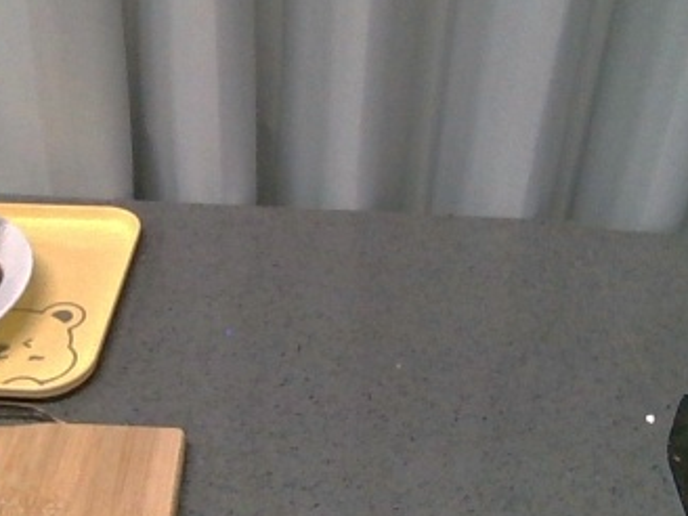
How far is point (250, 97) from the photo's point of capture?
0.700 metres

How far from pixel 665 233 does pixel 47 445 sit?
529 millimetres

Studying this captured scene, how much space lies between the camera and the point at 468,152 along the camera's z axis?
73.5 cm

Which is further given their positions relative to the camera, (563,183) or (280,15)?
(563,183)

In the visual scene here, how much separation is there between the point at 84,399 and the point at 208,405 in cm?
7.8

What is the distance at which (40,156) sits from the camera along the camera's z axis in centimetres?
70.1

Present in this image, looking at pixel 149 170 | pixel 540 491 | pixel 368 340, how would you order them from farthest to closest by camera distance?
pixel 149 170 → pixel 368 340 → pixel 540 491

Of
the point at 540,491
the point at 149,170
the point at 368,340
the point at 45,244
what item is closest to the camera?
the point at 540,491

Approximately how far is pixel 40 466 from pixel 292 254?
0.286m

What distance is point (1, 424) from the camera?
0.484m

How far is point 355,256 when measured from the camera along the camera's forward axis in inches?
26.51

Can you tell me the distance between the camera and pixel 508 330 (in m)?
0.598

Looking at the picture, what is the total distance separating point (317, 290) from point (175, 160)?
19.6cm

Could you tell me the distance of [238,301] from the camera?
61.0cm

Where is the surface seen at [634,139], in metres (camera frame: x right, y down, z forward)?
(0.243, -0.101, 0.735)

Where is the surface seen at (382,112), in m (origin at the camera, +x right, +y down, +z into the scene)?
(0.031, -0.123, 0.707)

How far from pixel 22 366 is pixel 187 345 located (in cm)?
11.0

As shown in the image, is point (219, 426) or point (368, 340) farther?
point (368, 340)

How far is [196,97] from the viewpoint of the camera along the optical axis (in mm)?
688

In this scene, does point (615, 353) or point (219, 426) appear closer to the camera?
point (219, 426)

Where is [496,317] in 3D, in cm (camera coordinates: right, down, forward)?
(10.5, 4.2, 61.0)

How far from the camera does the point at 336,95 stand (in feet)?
2.293

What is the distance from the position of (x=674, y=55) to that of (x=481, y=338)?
28.6 centimetres
